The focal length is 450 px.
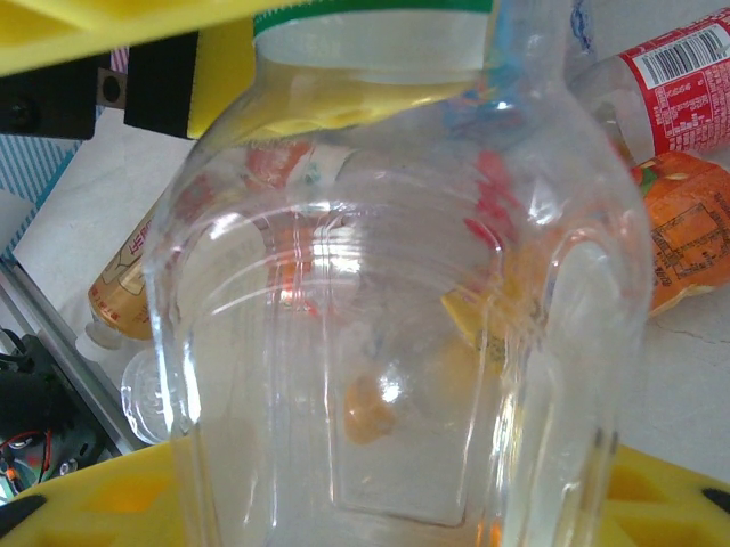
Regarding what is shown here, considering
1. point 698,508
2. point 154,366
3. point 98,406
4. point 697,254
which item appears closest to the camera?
point 698,508

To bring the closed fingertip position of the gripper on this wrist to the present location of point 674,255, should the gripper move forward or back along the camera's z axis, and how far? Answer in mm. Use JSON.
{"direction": "forward", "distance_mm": 84}

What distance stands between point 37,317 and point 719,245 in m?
0.602

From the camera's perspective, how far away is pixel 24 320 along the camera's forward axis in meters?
0.510

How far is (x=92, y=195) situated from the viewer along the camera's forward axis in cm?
53.2

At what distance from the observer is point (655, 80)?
199mm

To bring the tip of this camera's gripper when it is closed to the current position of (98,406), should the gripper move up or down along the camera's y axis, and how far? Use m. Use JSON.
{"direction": "down", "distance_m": 0.082}

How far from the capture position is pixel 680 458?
0.199 meters

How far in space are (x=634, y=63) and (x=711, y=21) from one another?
0.033 meters

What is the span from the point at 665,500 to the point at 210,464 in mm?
66

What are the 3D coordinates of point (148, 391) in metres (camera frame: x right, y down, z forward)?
(-0.131, 0.072, 0.277)

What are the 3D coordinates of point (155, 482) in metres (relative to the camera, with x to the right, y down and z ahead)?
(-0.031, 0.032, 0.068)

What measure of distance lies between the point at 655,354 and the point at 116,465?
233mm

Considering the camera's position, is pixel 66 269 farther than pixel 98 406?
Yes

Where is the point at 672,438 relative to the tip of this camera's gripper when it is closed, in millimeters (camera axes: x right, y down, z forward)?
(141, 39, 110)

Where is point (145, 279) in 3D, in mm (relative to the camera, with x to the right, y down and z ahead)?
(-158, 3, 328)

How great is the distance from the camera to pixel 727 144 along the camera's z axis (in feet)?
0.758

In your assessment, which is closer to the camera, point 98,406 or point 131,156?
point 98,406

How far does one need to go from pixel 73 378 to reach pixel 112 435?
0.292 ft

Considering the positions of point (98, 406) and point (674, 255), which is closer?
point (674, 255)

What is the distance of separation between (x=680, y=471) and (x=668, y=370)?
0.576ft

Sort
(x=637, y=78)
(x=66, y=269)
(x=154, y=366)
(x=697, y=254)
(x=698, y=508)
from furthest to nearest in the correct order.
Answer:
1. (x=66, y=269)
2. (x=154, y=366)
3. (x=637, y=78)
4. (x=697, y=254)
5. (x=698, y=508)

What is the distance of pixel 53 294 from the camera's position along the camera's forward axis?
1.640 feet

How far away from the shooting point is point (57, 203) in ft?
1.867

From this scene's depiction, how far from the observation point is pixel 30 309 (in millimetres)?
514

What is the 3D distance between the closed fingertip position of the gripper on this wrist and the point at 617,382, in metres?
0.178

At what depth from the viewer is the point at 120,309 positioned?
0.336 m
